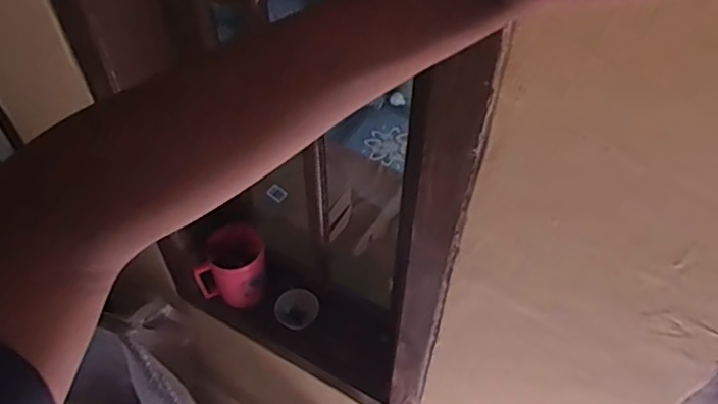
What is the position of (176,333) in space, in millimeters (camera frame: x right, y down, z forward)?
(-360, 259, 1230)

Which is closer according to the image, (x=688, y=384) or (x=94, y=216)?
(x=94, y=216)

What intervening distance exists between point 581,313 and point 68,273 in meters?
0.450

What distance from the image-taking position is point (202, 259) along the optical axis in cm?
108.1

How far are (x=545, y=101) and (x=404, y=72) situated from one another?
0.135 meters

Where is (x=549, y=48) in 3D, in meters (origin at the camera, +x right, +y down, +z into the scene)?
(0.122, -0.098, 0.398)

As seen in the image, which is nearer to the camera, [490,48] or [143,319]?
[490,48]

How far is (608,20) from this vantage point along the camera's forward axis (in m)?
0.362

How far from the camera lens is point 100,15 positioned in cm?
67.6

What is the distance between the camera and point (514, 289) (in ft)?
1.998

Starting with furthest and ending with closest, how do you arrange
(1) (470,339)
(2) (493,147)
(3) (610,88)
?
(1) (470,339) > (2) (493,147) > (3) (610,88)

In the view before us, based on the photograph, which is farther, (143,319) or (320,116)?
(143,319)

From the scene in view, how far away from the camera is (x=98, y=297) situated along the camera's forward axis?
32.2 centimetres

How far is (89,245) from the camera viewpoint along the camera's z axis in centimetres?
31.5

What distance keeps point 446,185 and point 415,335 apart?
0.306m

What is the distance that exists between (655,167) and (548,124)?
76mm

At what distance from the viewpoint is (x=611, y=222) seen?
47.1cm

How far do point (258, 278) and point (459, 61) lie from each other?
697 mm

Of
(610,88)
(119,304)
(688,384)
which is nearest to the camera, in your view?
(610,88)

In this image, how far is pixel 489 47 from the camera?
0.426m

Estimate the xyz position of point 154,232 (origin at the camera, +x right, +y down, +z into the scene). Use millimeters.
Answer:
(-109, 16, 332)

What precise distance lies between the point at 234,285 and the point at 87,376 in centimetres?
63.9

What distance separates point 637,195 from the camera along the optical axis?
0.440 meters
